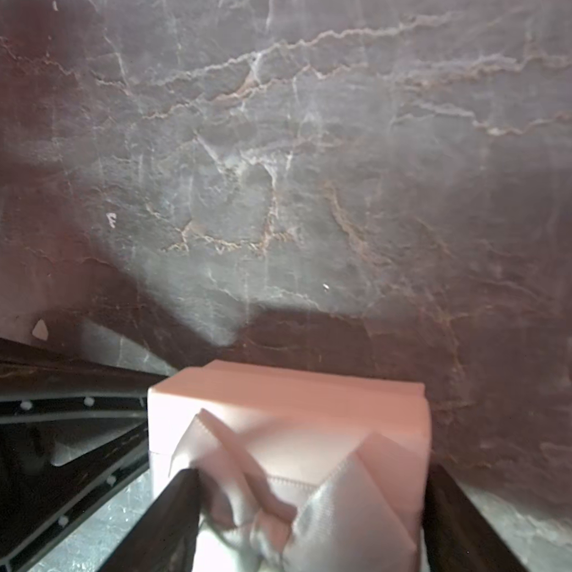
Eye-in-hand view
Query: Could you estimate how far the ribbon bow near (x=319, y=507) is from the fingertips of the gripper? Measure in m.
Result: 0.015 m
